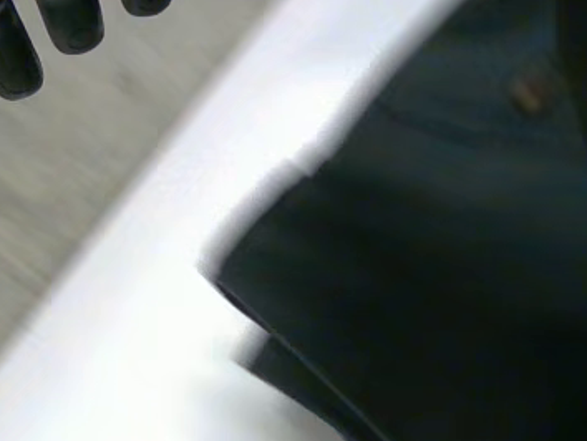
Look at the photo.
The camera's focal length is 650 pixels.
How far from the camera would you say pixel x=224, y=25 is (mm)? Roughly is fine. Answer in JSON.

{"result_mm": 714}

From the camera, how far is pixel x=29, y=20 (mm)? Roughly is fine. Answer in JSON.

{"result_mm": 605}

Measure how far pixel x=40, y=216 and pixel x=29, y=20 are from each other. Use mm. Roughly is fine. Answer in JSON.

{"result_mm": 185}

